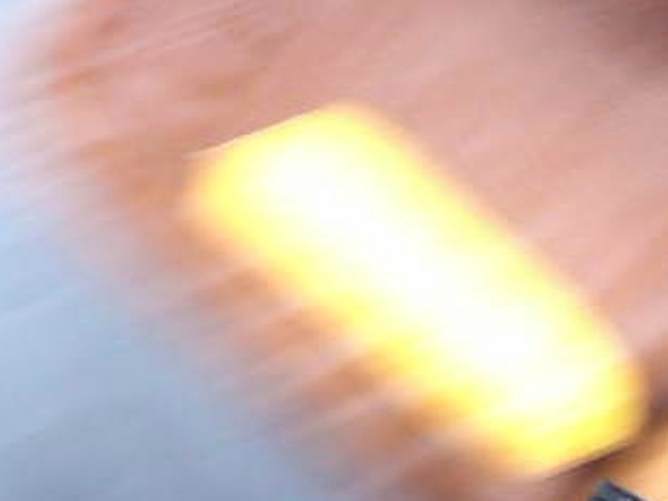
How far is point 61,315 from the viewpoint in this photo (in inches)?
17.86

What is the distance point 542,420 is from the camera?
36.8cm

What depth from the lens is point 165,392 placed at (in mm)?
428

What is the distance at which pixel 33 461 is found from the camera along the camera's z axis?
1.335 feet

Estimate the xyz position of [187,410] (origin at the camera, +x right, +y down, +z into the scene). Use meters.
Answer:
(-0.065, 0.070, 0.422)

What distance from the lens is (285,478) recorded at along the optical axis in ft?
1.32

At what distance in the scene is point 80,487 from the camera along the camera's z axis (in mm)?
399

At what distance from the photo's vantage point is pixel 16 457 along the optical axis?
40.8 cm

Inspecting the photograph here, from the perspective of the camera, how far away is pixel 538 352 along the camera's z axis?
37.9cm

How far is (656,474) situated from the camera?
1.081 ft
